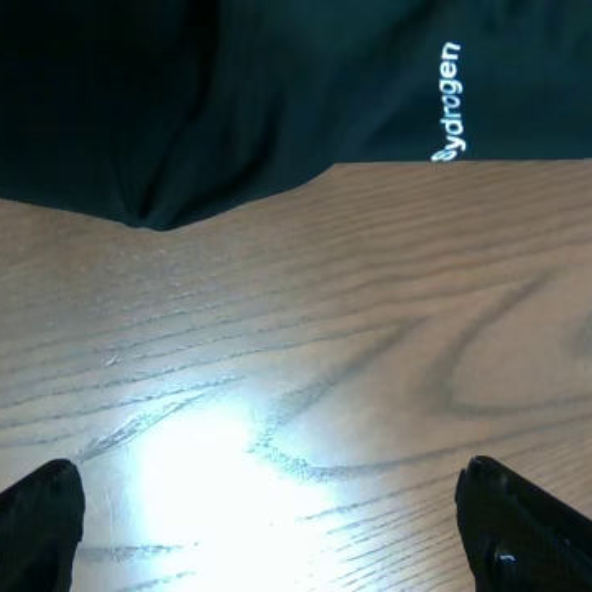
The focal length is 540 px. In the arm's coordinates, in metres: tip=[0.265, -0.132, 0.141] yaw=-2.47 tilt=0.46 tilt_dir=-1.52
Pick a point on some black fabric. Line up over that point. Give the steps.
Black fabric: pixel (145, 112)
Where the gripper would land: (176, 343)
Gap right in the image ~ -0.014 m
Gap up in the image ~ 0.097 m
Image right, in the arm's axes = (cos(yaw), sin(yaw)) = (cos(-2.47), sin(-2.47)) = (-0.783, -0.622)
Image up, in the arm's axes = (-sin(yaw), cos(yaw)) = (0.622, -0.783)
Move = gap right * image right + gap up * image up = -0.014 * (-0.783, -0.622) + 0.097 * (0.622, -0.783) = (0.071, -0.067) m
New position = tip + move = (0.265, -0.132) + (0.071, -0.067) = (0.336, -0.199) m
Distance to move = sqrt(0.071**2 + (-0.067)**2) = 0.098 m
Lined up before moving (within 0.02 m)? 0.098 >= 0.02, so no
